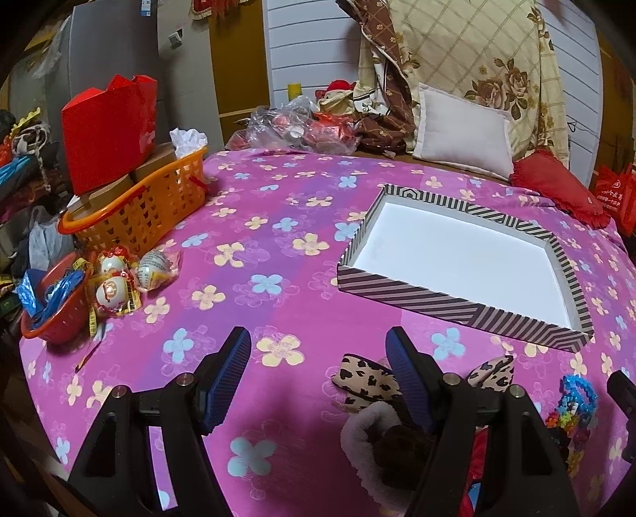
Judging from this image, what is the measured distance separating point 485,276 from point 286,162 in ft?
1.872

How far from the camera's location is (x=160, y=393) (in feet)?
0.217

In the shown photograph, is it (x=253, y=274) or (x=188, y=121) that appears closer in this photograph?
(x=253, y=274)

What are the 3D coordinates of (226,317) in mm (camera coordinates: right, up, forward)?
(-98, -53, 245)

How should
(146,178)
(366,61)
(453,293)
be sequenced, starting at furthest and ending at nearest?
(366,61) > (146,178) > (453,293)

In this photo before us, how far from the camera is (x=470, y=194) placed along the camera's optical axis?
0.441m

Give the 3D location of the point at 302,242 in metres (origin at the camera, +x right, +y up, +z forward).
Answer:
(-0.021, 0.033, 0.331)

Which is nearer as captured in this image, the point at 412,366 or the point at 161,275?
the point at 412,366

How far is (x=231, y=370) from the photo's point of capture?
86mm

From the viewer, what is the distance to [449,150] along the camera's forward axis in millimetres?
696

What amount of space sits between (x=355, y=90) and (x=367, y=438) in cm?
103.5

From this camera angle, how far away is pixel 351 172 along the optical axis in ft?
1.788

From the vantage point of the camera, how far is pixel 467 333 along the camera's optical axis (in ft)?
0.687

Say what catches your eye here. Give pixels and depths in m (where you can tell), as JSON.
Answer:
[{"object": "orange basket", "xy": [147, 207], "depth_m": 0.325}, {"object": "red bowl", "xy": [56, 318]}, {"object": "furry scrunchie", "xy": [358, 434], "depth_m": 0.117}, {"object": "leopard-print bow", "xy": [362, 382], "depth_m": 0.156}, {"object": "red bag", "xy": [107, 127]}]

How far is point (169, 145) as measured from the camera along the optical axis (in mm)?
392

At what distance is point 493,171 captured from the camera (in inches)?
25.82

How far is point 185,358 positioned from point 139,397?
164 mm

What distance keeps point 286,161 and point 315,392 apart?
2.026 feet
